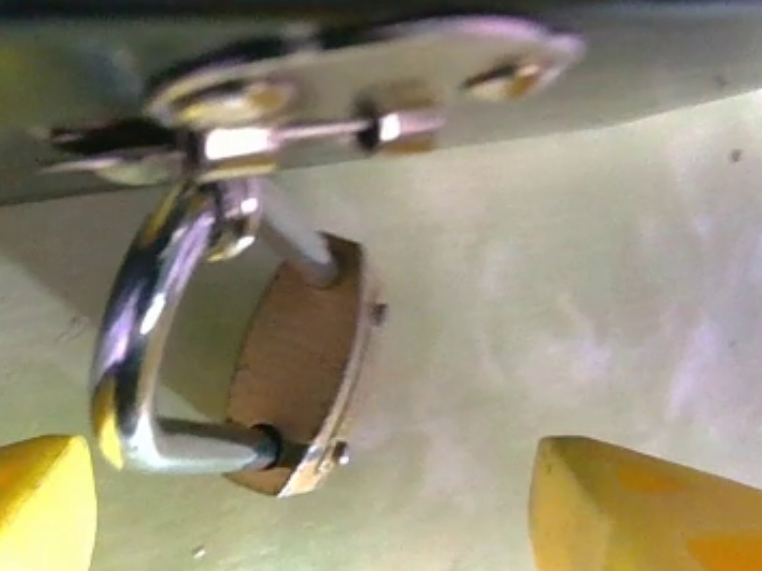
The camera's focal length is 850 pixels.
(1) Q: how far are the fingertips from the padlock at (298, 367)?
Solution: Around 16 millimetres to the padlock at (298, 367).
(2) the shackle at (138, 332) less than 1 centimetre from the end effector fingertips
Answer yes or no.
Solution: No.
